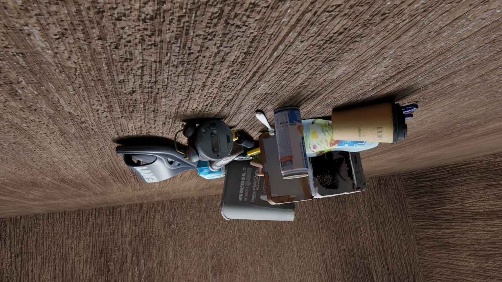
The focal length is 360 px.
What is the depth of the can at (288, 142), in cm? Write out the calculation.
Opposite edges: (286, 106), (296, 178)
Actual size across the line of sight ≈ 14.0 cm
Apparent size = √((296 − 286)² + (178 − 106)²) = 73 px
Distance from the camera = focal length × actual size ÷ apparent size = 360 × 14.0 ÷ 73 = 69.0 cm
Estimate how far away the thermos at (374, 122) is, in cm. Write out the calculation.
Opposite edges: (331, 124), (406, 124)
Actual size across the line of sight ≈ 15.4 cm
Apparent size = 406 − 331 = 75 px
Distance from the camera = focal length × actual size ÷ apparent size = 360 × 15.4 ÷ 75 = 73.9 cm
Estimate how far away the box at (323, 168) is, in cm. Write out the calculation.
Opposite edges: (262, 169), (363, 169)
Actual size across the line of sight ≈ 25.9 cm
Apparent size = 363 − 262 = 101 px
Distance from the camera = focal length × actual size ÷ apparent size = 360 × 25.9 ÷ 101 = 92.3 cm
